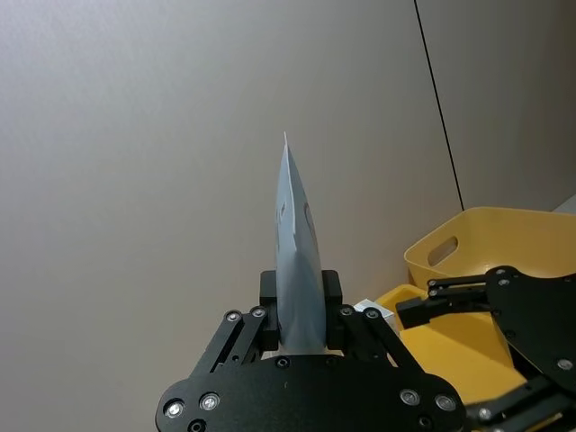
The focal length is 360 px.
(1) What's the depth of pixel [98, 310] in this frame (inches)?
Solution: 16.0
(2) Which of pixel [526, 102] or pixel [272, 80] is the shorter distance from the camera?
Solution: pixel [272, 80]
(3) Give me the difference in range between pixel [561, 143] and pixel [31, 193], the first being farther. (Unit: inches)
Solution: 15.0
